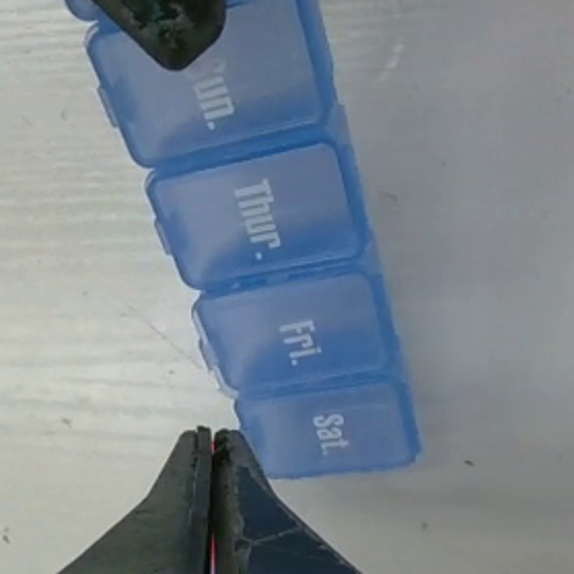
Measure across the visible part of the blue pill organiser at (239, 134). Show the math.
True size ≈ 3.8 cm
Edge pixels: (153, 204), (352, 151)
Apparent size = sqrt((352 - 153)^2 + (204 - 151)^2) = 206 px
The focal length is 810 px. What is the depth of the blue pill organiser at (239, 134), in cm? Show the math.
Distance from the camera = focal length * true size / apparent size = 810 * 3.8 / 206 = 14.9 cm
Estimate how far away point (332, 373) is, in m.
0.169
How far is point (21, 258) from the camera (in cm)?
21.4
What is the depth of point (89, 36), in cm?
13.8
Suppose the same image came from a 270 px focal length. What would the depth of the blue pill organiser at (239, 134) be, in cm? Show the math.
Distance from the camera = focal length * true size / apparent size = 270 * 3.8 / 206 = 5.0 cm
